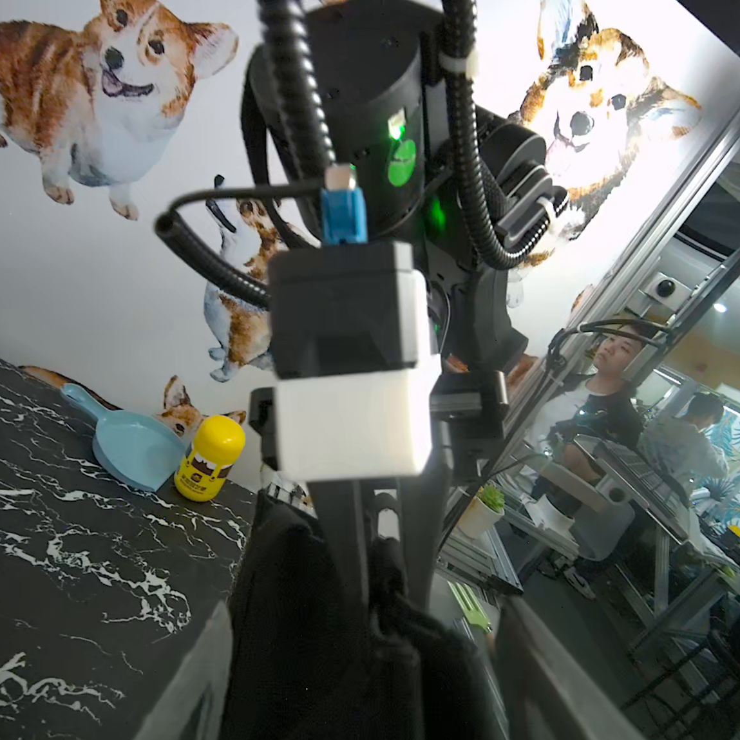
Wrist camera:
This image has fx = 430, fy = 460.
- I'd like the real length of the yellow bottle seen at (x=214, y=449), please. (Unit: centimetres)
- Around 12.9 centimetres, longest side.
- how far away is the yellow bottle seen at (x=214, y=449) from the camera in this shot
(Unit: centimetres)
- Estimated at 63.8 centimetres.
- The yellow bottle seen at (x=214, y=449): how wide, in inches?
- That'd be about 2.8 inches.
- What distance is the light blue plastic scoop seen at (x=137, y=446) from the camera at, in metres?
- Looks like 0.685 metres.
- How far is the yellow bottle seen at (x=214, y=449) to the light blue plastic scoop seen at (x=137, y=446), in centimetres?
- Roughly 14.6 centimetres.
